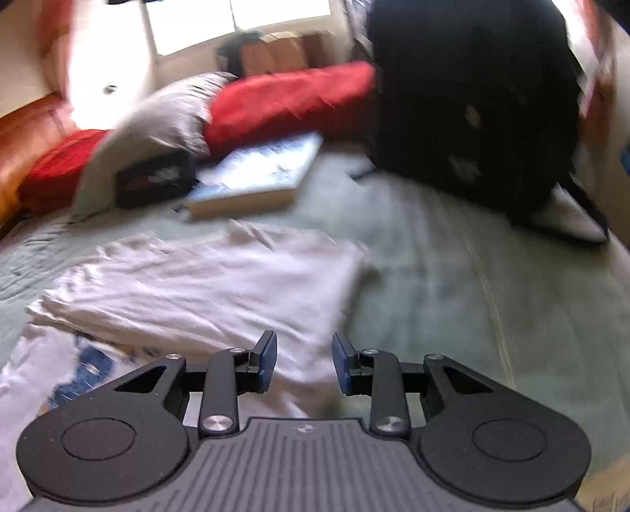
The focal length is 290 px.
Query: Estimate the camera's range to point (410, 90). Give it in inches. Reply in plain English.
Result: Estimated at 13.7 inches.
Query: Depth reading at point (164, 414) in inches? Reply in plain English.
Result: Around 2.2 inches.
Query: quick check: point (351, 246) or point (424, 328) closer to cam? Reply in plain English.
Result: Point (424, 328) is closer.
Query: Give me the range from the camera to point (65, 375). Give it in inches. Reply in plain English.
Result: Roughly 8.3 inches from the viewpoint.
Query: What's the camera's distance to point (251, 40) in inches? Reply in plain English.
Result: Point (251, 40) sits about 50.7 inches away.
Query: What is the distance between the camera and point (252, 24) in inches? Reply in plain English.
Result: About 66.1 inches.
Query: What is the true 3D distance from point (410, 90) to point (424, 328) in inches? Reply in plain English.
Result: The distance is about 13.4 inches.
